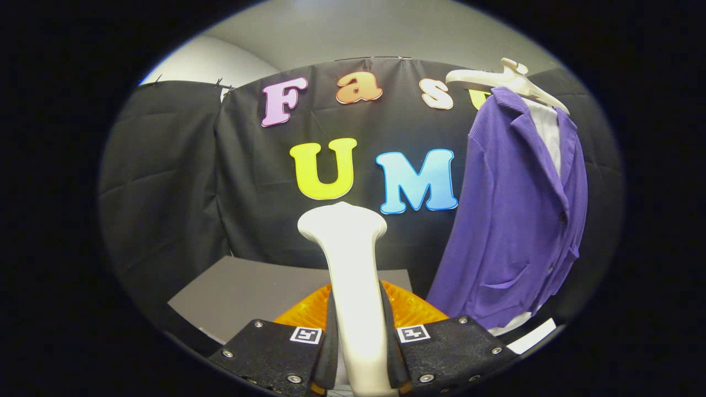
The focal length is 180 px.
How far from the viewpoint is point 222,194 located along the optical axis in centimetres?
78.6

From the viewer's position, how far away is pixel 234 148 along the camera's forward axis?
75.4cm

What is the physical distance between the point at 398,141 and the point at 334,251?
0.783 meters

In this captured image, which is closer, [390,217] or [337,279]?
[337,279]

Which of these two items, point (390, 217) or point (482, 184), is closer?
point (482, 184)

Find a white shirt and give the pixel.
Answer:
(545, 132)

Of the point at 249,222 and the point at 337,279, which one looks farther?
the point at 249,222

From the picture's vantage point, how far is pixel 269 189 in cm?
84.5

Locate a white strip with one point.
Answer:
(532, 336)

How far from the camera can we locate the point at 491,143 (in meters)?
0.218

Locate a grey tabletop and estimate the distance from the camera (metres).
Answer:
(242, 292), 0.288 metres

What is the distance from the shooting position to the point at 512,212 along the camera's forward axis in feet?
0.711

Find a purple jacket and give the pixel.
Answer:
(518,220)

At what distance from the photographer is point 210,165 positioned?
71.2 centimetres

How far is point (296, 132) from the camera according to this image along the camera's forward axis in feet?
2.677

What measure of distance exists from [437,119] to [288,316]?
0.968 meters

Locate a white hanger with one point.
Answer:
[504,80]

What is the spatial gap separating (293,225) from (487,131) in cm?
89.8

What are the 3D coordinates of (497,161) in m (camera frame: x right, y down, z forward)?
(0.222, -0.082, 0.218)

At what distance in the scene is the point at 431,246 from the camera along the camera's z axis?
81.6 cm

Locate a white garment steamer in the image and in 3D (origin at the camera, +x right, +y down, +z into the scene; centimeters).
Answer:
(351, 264), at (-0.5, 5.0, 12.7)

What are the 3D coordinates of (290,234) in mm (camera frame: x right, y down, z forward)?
(-351, 168, 882)

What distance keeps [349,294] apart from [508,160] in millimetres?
305
